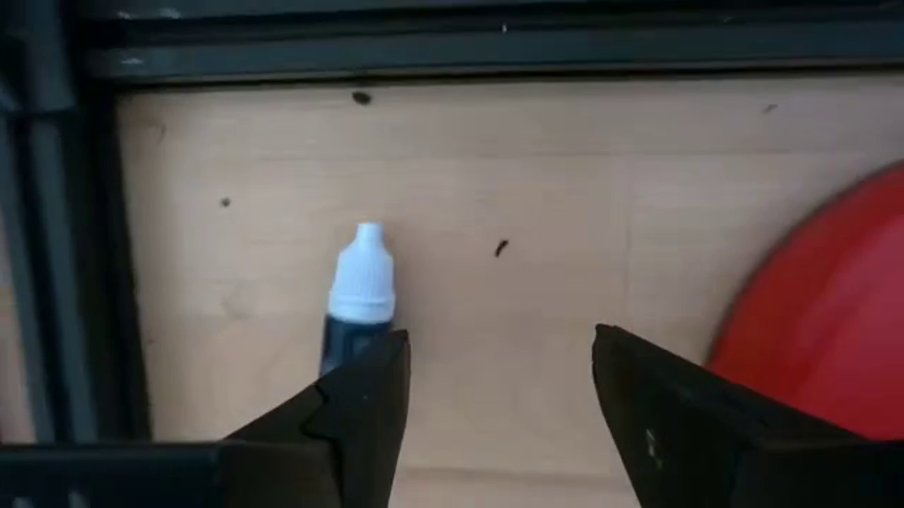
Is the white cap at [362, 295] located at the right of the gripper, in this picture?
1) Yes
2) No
2
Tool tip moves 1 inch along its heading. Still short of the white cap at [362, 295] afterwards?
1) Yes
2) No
2
